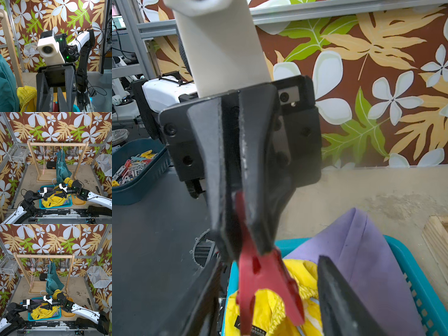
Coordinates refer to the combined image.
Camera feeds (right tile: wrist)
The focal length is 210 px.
How far ahead of the fingertips, along the gripper's axis, is the lilac shorts seen at (x=358, y=255)?
[1] 7.5 cm
[2] 23.5 cm
[3] 13.2 cm
Answer:
[3]
Camera distance of the red clothespin seen at (x=261, y=276)?
[1] 16.3 cm
[2] 3.9 cm
[3] 8.0 cm
Answer:
[3]
What is the lateral distance, with direction, from the gripper tips to the lilac shorts seen at (x=358, y=255)?
[1] left: 12.2 cm
[2] right: 12.2 cm
Answer:
[2]
My fingers vs the red clothespin seen at (x=261, y=276): how far apart, left to right?
Answer:
left: 0.3 cm
